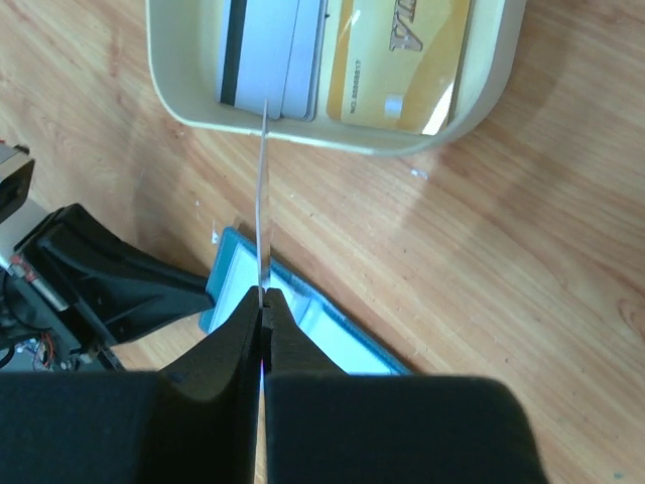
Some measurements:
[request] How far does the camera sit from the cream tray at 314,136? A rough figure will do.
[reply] 201 millimetres.
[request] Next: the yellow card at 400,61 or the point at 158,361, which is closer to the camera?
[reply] The yellow card at 400,61.
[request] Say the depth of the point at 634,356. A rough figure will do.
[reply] 187 millimetres.
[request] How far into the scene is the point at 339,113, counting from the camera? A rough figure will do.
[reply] 220 millimetres.
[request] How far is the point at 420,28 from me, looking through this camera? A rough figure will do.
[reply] 189 millimetres.
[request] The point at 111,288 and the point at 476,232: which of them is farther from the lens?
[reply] The point at 111,288.
